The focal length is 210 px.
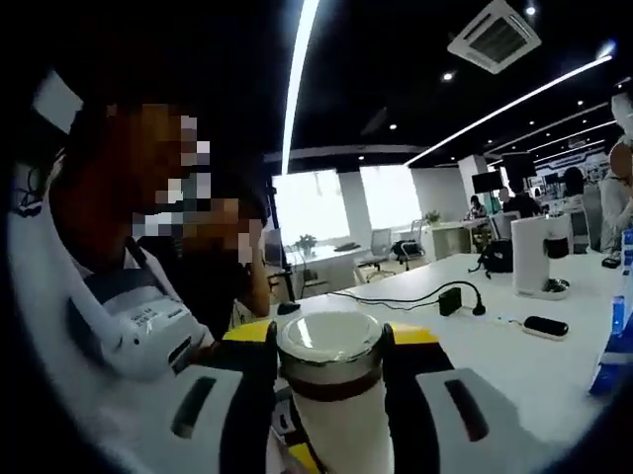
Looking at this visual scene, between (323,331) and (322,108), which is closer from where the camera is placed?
(323,331)

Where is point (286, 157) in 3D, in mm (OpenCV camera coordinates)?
(-831, -1491, 3919)

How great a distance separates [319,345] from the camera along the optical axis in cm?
8.9

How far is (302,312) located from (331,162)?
16.239ft

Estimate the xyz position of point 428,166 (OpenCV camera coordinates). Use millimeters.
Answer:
(3008, -1969, 5505)

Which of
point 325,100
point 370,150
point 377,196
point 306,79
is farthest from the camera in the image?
point 377,196

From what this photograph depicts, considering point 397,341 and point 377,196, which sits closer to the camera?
point 397,341

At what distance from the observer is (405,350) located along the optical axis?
76 mm

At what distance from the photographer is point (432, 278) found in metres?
0.802

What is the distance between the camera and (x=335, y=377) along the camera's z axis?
7.8cm

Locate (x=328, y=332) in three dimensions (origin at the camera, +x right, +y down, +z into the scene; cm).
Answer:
(0.0, 5.2, 9.9)

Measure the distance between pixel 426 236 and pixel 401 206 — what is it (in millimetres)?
1919

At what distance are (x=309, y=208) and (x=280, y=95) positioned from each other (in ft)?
9.416

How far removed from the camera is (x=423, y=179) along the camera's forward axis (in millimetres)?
5447

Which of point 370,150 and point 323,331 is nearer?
point 323,331

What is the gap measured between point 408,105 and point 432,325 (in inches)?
147.75

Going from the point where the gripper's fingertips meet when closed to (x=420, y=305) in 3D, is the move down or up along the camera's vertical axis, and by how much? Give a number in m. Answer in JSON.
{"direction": "down", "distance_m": 0.173}

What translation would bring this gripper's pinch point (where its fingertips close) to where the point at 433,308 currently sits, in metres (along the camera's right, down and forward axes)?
(0.297, 0.168, 0.396)

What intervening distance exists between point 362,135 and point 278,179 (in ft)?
7.220

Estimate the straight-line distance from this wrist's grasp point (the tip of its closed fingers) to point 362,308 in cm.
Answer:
58.8

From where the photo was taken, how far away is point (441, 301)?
18.47 inches

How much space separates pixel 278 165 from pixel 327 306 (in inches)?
162.48

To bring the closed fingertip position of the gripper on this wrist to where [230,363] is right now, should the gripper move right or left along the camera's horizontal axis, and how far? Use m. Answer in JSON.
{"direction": "left", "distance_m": 0.050}

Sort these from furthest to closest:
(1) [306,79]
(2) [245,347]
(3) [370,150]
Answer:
(3) [370,150] → (1) [306,79] → (2) [245,347]

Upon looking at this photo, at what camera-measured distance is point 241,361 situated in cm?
6.6

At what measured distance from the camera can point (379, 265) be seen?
149.73 inches

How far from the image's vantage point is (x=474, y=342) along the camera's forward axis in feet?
0.990
